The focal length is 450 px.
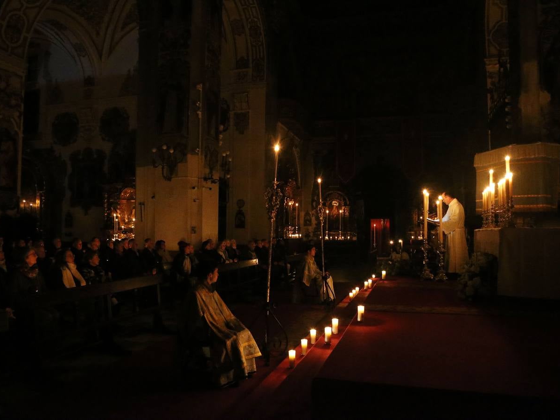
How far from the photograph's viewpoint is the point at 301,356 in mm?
5139

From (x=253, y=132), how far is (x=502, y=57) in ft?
27.9

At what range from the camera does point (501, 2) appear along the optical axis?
532 inches

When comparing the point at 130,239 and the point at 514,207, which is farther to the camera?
the point at 130,239

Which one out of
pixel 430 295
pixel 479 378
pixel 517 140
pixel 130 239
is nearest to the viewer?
pixel 479 378

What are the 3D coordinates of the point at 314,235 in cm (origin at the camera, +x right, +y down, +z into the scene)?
(167, 126, 2165)

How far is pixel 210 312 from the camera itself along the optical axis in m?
4.40

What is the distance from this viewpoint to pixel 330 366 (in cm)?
336

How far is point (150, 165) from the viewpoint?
39.3 feet

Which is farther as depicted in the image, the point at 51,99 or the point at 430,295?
the point at 51,99

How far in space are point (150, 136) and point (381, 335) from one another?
9333mm

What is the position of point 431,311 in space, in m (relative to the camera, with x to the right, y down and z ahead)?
(1.80, 1.21, 5.26)

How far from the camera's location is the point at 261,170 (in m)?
16.2

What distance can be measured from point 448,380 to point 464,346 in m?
0.95

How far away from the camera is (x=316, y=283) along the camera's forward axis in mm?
9300

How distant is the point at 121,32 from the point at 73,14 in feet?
6.54

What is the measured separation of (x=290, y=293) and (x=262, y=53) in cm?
931

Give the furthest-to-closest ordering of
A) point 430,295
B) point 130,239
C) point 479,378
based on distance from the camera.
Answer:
1. point 130,239
2. point 430,295
3. point 479,378

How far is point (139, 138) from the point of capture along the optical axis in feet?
39.4

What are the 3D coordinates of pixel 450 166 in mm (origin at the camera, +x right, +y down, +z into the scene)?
(7962, -2021, 20794)

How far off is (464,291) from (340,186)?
16.4 meters

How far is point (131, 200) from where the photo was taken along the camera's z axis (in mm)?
18648

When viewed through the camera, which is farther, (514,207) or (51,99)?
(51,99)
